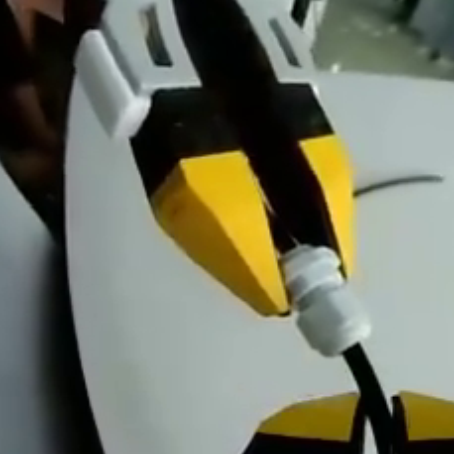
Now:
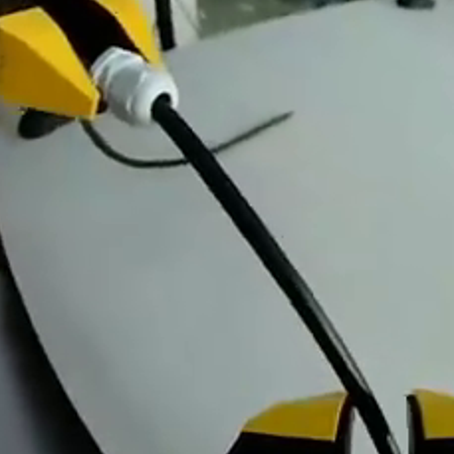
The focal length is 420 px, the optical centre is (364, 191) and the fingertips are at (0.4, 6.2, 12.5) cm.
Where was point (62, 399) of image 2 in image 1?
[81, 400]
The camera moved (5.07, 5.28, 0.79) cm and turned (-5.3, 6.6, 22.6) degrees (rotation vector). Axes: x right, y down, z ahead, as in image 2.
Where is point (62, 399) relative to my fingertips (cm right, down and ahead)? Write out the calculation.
Same point in image 1: (81, 400)
Lens distortion: too large to triangulate
Depth by eye ≈ 19.9 cm
Right of the camera ≈ -20.1 cm
Down from the camera ≈ 13.8 cm
From the fingertips = (right, down, depth) - fingertips = (-20.1, 13.8, 19.9) - (0.4, 6.2, 12.5) = (-20.5, 7.6, 7.4) cm
Is that point where the fingertips would close? no
